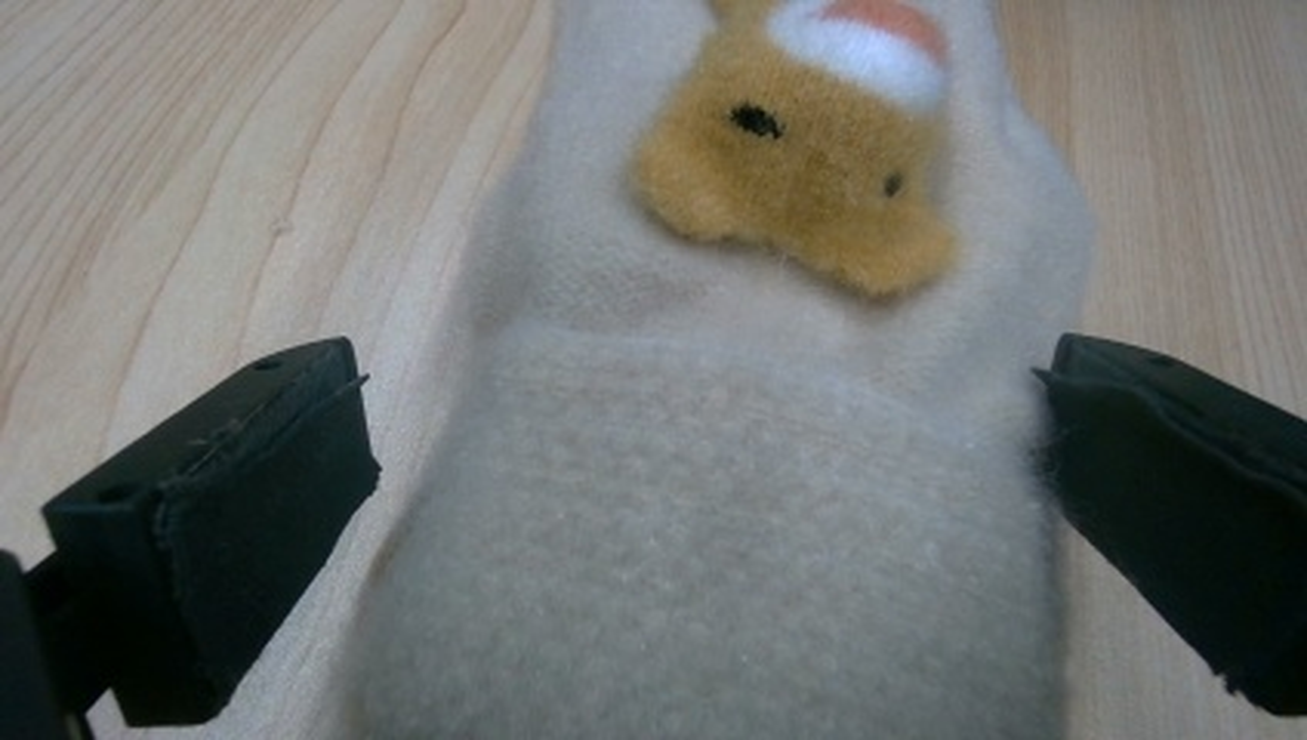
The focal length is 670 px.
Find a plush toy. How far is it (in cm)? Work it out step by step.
Location: (790, 143)
Edge pixels: (639, 148), (935, 148)
Apparent size = 935 - 639 = 296 px
True size ≈ 3.5 cm
Distance from the camera = focal length × true size / apparent size = 670 × 3.5 / 296 = 7.9 cm
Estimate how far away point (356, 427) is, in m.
0.08
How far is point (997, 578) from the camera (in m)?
0.07
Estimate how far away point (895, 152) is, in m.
0.07
